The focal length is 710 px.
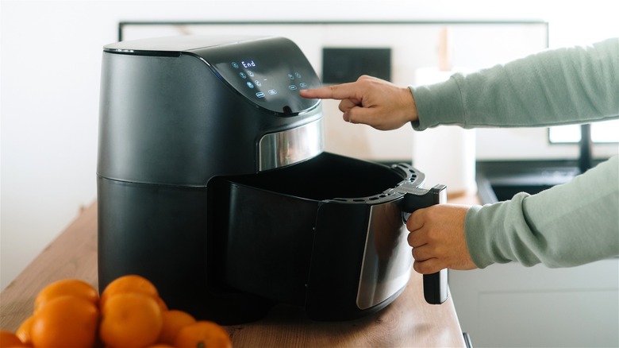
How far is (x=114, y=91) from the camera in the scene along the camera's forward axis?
0.78 m

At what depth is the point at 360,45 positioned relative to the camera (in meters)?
1.62

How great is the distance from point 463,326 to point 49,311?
95cm

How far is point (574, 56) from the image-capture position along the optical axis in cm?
98

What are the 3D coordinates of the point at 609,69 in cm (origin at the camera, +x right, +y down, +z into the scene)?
(41, -14, 97)

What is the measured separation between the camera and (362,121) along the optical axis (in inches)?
36.7

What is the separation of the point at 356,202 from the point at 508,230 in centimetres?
16

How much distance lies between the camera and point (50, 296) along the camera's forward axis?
66cm

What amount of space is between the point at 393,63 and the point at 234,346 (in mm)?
989

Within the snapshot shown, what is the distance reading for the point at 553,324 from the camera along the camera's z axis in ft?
4.58

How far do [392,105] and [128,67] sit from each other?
0.36m

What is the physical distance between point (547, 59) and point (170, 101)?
54 cm

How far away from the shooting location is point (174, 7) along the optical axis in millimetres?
1608

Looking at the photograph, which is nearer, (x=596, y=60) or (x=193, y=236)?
(x=193, y=236)

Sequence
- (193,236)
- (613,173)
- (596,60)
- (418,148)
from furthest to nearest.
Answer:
(418,148) → (596,60) → (193,236) → (613,173)

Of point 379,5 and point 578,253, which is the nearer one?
point 578,253

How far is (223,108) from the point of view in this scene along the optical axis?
29.4 inches

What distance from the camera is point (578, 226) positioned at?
2.20ft

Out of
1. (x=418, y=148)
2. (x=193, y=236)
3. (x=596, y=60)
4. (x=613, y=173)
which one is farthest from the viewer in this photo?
(x=418, y=148)

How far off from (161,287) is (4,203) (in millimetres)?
1035

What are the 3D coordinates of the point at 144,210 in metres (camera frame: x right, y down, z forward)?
(-0.18, 0.04, 0.78)

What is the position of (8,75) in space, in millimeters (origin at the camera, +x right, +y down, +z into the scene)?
(-684, -223, 1613)

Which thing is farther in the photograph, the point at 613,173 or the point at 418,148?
the point at 418,148
